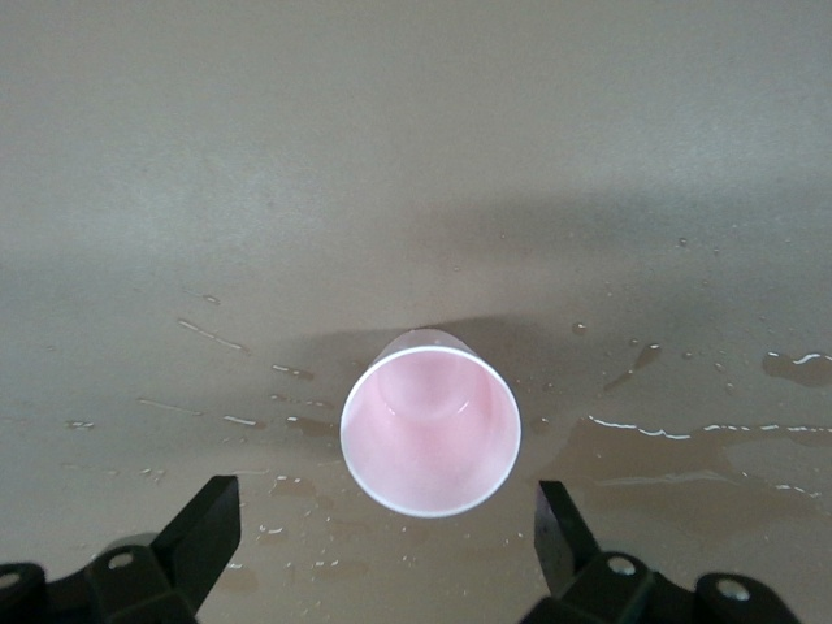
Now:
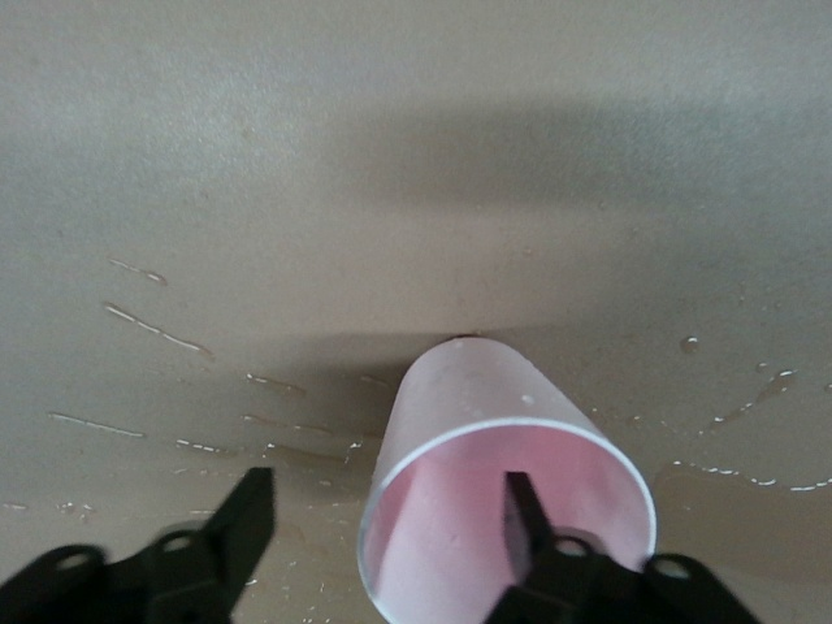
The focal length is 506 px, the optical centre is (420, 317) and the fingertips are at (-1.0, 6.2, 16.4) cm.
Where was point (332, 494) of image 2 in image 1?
[334, 453]
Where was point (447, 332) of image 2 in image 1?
[408, 326]
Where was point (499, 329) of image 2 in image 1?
[443, 323]
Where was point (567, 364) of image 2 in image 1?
[493, 346]
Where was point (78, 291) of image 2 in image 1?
[162, 312]
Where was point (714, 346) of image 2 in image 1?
[596, 328]
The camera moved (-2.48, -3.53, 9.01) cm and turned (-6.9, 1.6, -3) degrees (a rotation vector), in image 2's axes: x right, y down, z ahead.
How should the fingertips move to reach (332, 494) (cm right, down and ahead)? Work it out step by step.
Match in image 1: (334, 453)
Lens distortion: small
Corrected for the turn = (334, 453) rotated by (6.9, -1.6, 3) degrees = (316, 385)
Parallax in y = 385 - 494 = -109 px
Pixels from centre = 385 - 317 = 68 px
Depth = (focal length * move down - pixels from centre * move ahead) / parallax = (506 * (-3.53) - 68 * 9.01) / (-109) = (-1786.18 - 612.68) / (-109) = -2398.86 / (-109) = 22.0 cm
Right of the camera = (x - centre x) * depth / focal length = (332 - 420) * 22.0 / 506 = -3.8 cm
Down from the camera = (y - centre y) * depth / focal length = (494 - 317) * 22.0 / 506 = 7.7 cm
Offset = (right, down, depth) - fingertips = (-3.8, 7.7, 22.0) - (-1.0, 6.2, 16.4) = (-2.8, 1.5, 5.6) cm
Between the fingers? no
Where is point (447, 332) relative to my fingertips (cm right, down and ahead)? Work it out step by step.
Match in image 1: (408, 326)
Lens distortion: small
Corrected for the turn = (408, 326) rotated by (6.9, -1.6, 3) degrees = (395, 264)
Parallax in y = 264 - 332 = -68 px
Pixels from centre = 264 - 317 = -53 px
Depth = (focal length * move down - pixels from centre * move ahead) / parallax = (506 * (-3.53) - (-53) * 9.01) / (-68) = (-1786.18 - (-477.53)) / (-68) = -1308.65 / (-68) = 19.2 cm
Right of the camera = (x - centre x) * depth / focal length = (447 - 420) * 19.2 / 506 = 1.0 cm
Down from the camera = (y - centre y) * depth / focal length = (332 - 317) * 19.2 / 506 = 0.6 cm
Offset = (right, down, depth) - fingertips = (1.0, 0.6, 19.2) - (-1.0, 6.2, 16.4) = (2.0, -5.6, 2.8) cm
Between the fingers? no
